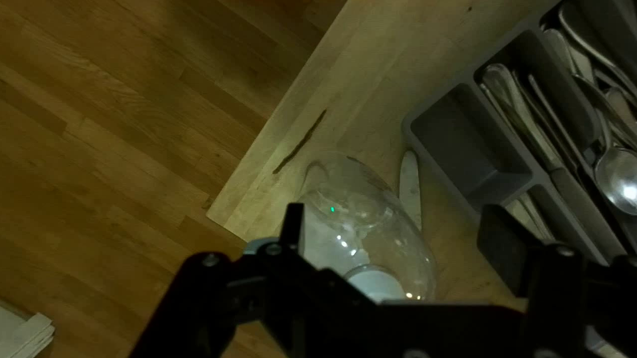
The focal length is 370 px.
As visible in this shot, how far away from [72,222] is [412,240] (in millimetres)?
1525

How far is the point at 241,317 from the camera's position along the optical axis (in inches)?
4.54

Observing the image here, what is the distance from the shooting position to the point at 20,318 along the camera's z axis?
4.733 ft

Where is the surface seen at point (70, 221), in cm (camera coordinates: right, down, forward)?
(-91.8, 15.9, 137.2)

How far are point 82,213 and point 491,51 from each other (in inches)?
58.32

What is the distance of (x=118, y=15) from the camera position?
46.75 inches

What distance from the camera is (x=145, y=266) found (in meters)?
1.415

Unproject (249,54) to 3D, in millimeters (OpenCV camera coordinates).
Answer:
(-227, -409, 1215)

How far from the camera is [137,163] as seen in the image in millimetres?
1314

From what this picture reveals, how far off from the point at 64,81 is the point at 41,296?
2.774ft

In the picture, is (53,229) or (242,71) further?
(53,229)

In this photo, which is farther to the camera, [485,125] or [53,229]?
[53,229]

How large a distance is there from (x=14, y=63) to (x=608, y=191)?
1.601 m

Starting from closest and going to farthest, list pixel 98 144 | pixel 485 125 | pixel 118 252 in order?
pixel 485 125
pixel 98 144
pixel 118 252

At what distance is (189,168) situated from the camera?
4.317ft

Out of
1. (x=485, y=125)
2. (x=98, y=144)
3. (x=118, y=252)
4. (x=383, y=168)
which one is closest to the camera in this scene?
(x=485, y=125)

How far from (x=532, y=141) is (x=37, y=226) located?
5.345 feet

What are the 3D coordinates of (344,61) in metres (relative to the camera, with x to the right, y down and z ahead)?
(0.024, -0.111, 0.348)

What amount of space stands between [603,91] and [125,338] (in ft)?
5.636

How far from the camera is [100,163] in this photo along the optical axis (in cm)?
131.6

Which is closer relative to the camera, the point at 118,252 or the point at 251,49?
the point at 251,49

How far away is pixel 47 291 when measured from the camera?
4.735 feet

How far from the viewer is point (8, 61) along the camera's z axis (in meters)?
1.227
